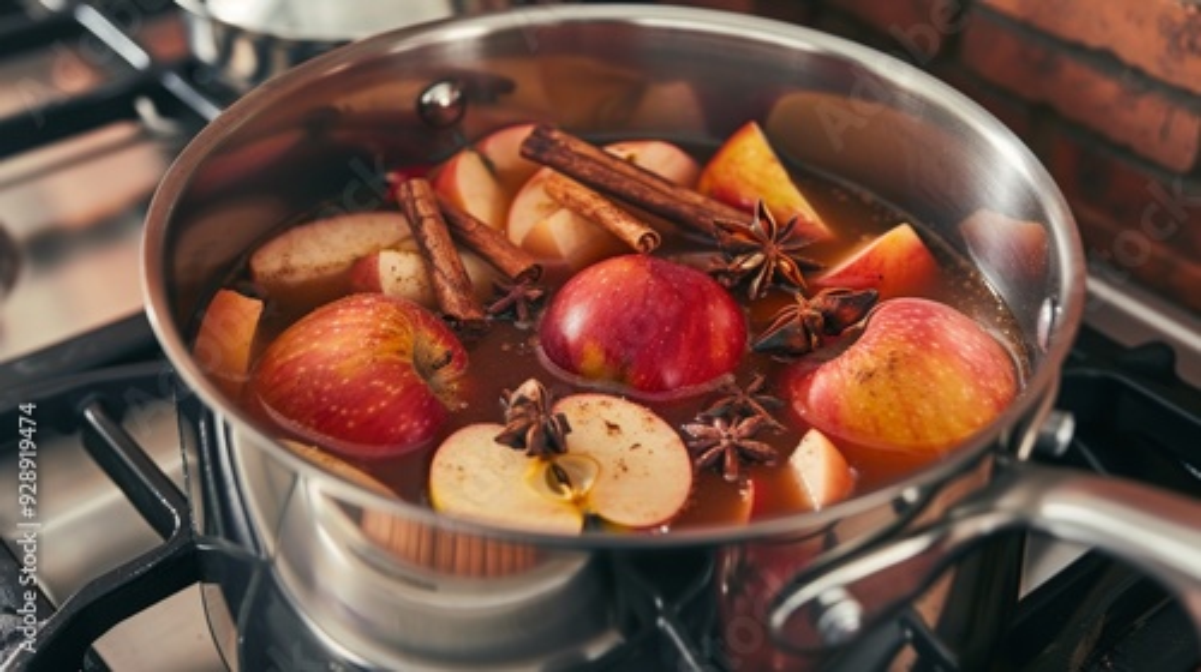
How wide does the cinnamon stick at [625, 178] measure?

1.2 cm

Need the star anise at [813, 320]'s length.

4.0 cm

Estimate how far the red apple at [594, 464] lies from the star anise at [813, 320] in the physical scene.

9.2 cm

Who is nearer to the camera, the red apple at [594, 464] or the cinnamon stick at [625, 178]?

The red apple

